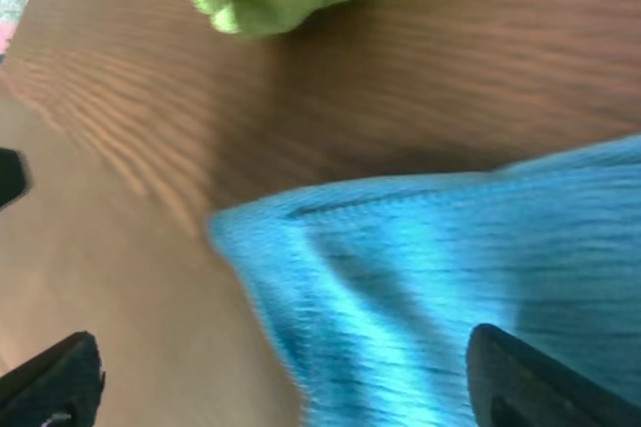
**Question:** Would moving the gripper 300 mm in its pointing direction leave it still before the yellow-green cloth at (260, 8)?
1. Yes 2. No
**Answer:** 2.

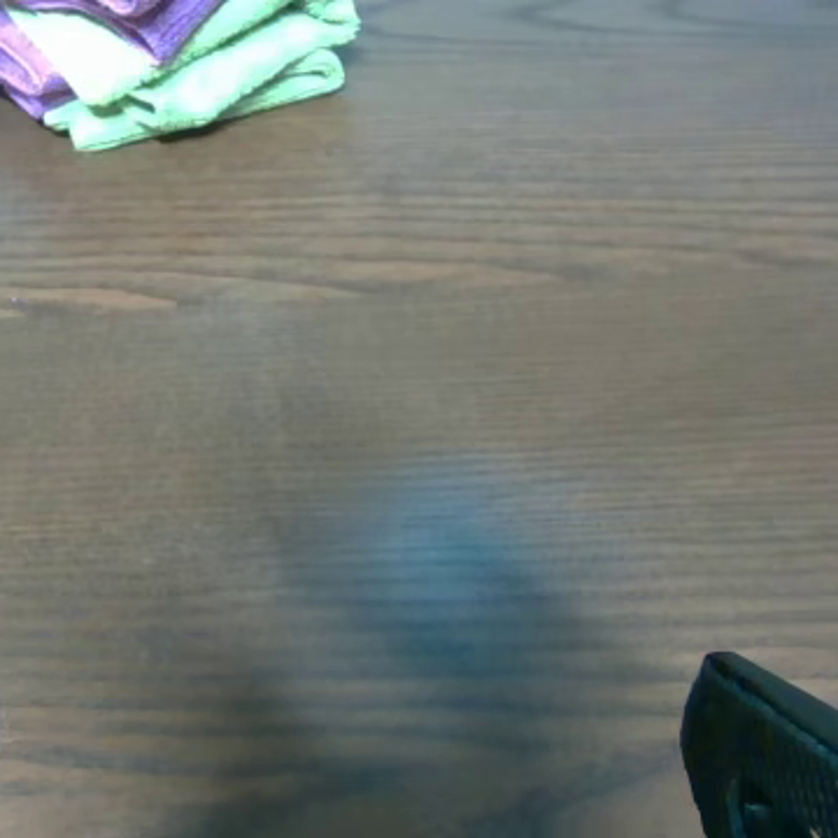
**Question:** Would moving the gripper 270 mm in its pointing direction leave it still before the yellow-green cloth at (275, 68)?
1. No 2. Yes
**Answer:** 2.

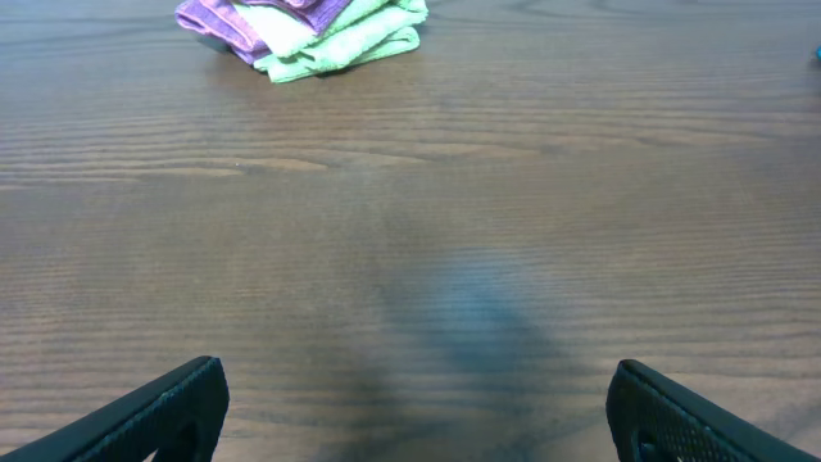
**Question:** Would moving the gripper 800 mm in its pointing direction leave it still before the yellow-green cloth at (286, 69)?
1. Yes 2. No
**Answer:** 2.

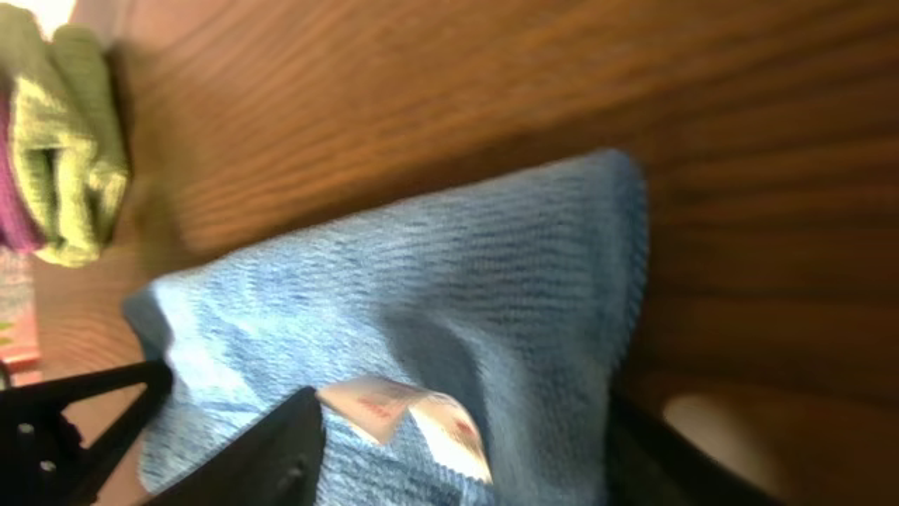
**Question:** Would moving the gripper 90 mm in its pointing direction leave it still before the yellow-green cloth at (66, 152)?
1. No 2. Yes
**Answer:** 2.

